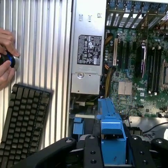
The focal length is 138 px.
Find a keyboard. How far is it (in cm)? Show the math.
Pixel: (23, 126)
Opposite edges: (4, 125), (41, 133)
Size in pixels = sqrt((41 - 4)^2 + (133 - 125)^2) = 38 px
Actual size: about 12.0 cm
Distance from the camera = focal length * actual size / size in pixels = 138 * 12.0 / 38 = 43.6 cm
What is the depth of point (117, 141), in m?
0.11
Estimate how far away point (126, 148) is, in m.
0.11
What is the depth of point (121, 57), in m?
0.45
